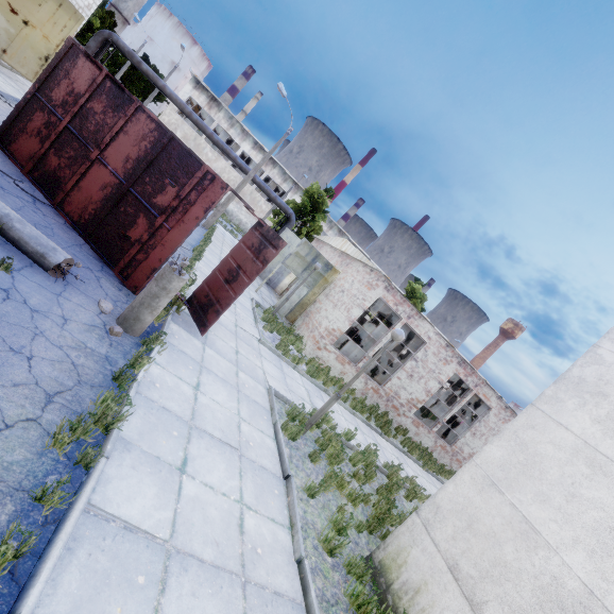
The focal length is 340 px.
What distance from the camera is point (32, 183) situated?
7.81 m

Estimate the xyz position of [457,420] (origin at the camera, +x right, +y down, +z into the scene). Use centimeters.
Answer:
(1543, 1160, 3513)

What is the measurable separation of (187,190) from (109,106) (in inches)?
112

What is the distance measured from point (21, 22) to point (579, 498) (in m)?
23.5

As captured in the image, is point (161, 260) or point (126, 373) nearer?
point (126, 373)

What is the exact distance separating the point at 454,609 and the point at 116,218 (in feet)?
29.9

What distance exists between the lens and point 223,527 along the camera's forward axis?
13.9 ft

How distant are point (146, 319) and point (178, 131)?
4256 centimetres

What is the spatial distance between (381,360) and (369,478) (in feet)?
37.6

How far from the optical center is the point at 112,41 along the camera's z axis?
71.6 feet

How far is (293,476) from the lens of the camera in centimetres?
645

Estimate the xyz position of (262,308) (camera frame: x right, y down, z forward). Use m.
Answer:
(-2.15, 0.06, 16.49)

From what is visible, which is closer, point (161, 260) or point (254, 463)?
point (254, 463)

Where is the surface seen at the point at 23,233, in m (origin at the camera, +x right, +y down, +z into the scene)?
(-4.55, -1.19, 5.42)

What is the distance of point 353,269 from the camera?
1746 cm

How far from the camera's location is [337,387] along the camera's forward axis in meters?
15.2

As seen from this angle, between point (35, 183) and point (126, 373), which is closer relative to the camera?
point (126, 373)

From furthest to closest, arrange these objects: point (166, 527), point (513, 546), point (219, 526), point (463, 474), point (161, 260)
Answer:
1. point (161, 260)
2. point (463, 474)
3. point (513, 546)
4. point (219, 526)
5. point (166, 527)

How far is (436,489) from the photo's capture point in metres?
14.1

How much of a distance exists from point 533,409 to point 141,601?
5.80 m

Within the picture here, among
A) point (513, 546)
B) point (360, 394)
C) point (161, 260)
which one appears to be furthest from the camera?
point (360, 394)

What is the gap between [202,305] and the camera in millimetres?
8576

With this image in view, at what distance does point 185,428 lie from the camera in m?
5.18
